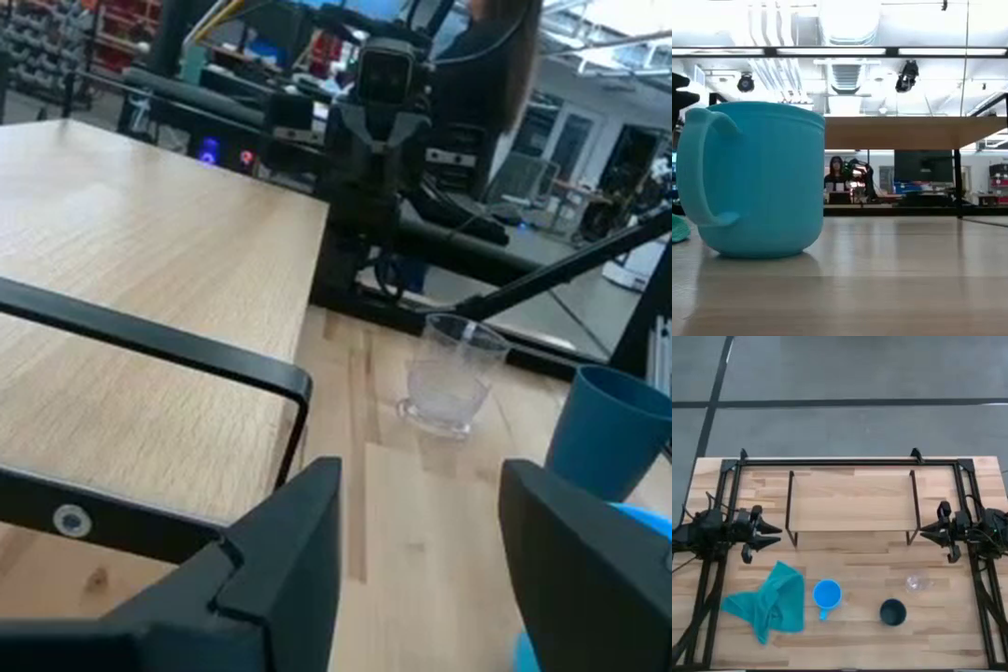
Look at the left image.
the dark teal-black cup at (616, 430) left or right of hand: Right.
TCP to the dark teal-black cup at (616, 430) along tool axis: 0.342 m.
